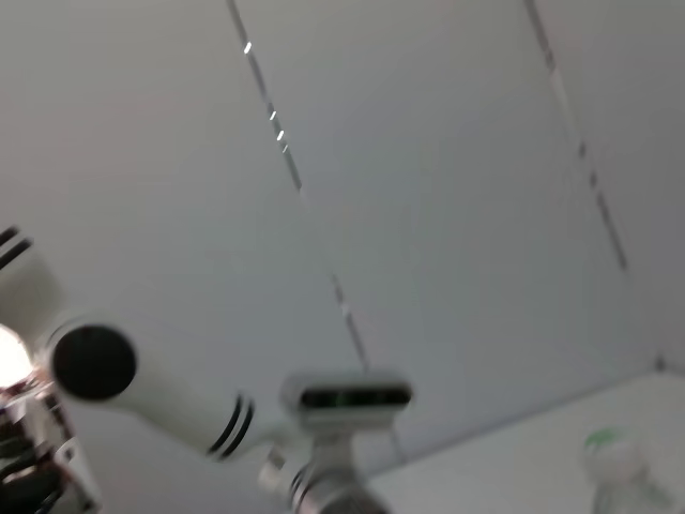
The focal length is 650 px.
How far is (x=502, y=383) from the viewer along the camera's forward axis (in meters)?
0.95

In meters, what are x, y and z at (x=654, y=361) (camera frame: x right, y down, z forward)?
(0.452, 0.153, 0.971)

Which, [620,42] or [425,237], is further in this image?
[425,237]

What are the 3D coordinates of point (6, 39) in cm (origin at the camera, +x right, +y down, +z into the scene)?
(-45.1, -28.9, 86.0)

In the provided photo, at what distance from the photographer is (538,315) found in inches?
37.53

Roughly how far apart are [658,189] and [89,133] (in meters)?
0.74

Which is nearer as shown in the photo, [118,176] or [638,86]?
[638,86]

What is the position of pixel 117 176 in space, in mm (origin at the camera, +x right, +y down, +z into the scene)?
(-314, -112, 883)

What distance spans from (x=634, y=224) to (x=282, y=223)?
0.48m

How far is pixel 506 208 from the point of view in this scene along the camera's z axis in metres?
0.94

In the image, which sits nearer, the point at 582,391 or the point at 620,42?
the point at 620,42

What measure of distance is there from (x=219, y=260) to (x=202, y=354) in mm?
134

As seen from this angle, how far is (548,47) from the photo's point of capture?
3.068 ft

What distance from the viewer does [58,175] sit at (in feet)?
2.87

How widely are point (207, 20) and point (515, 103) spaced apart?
446mm

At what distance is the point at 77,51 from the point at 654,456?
860 mm

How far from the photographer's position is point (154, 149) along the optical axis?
0.89 m

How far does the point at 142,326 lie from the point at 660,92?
28.13 inches

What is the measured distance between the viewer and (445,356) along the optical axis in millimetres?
942

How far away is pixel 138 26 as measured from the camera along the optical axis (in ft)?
2.88

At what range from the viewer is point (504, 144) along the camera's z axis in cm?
93.8
